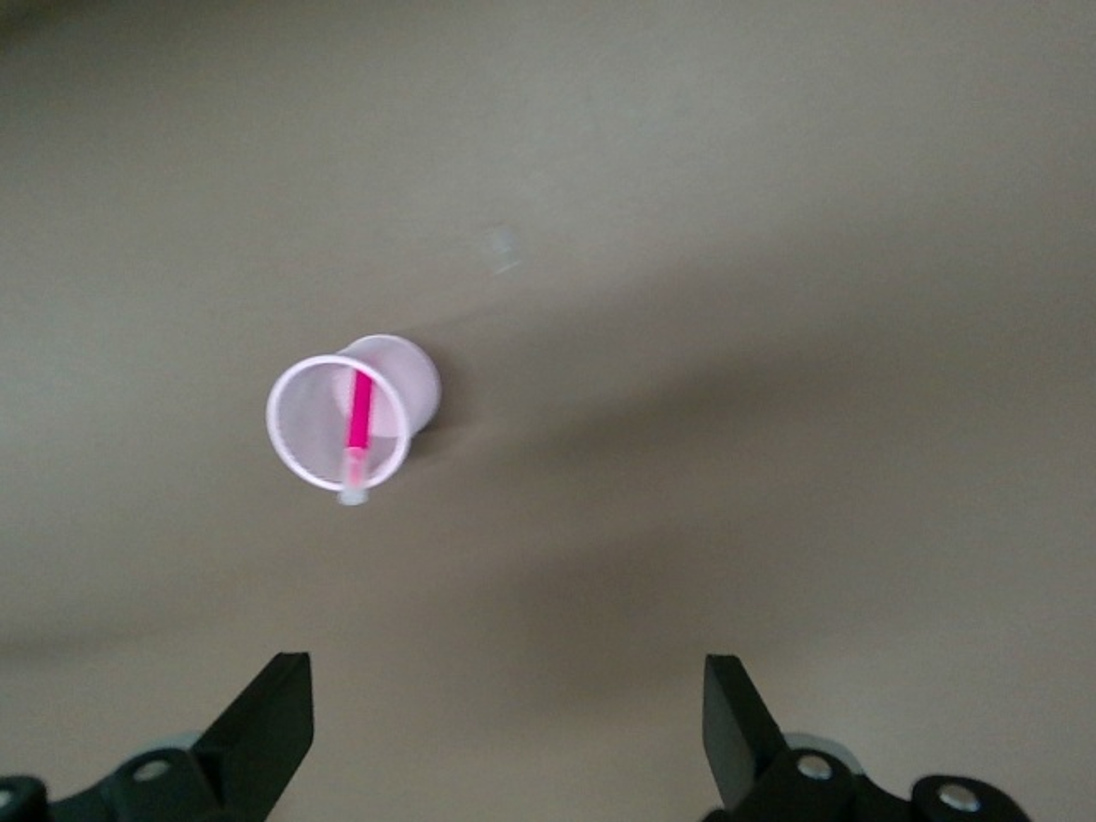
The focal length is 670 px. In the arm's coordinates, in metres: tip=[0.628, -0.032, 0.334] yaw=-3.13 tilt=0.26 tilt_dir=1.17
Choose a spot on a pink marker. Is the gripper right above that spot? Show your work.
Pink marker: at (351, 495)
Where the gripper would land: (587, 352)
Error right in the picture: about -0.143 m
Error up in the picture: about -0.066 m
Picture right, in the arm's axes = (cos(yaw), sin(yaw)) = (cos(-3.13), sin(-3.13)) = (-1.000, -0.012)
Picture up, in the arm's axes = (-sin(yaw), cos(yaw)) = (0.012, -1.000)
Move = error right * picture right + error up * picture up = -0.143 * (-1.000, -0.012) + (-0.066) * (0.012, -1.000) = (0.142, 0.068) m
Goal = tip + move = (0.628, -0.032) + (0.142, 0.068) = (0.770, 0.036) m
Distance to move = sqrt(0.142^2 + 0.068^2) = 0.157 m
Lined up (within 0.02 m)? 0.157 >= 0.02, so no
